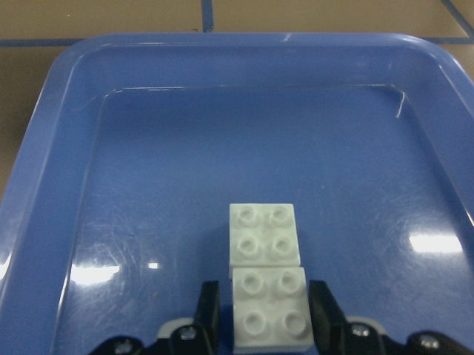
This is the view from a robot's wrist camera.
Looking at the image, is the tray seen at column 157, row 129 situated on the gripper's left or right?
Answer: left
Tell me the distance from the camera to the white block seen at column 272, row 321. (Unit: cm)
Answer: 13.8
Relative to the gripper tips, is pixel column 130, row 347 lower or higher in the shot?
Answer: lower
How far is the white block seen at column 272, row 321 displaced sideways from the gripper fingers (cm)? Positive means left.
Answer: -0.2
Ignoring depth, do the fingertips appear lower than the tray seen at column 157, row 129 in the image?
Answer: yes
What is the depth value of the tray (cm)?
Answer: 22.4
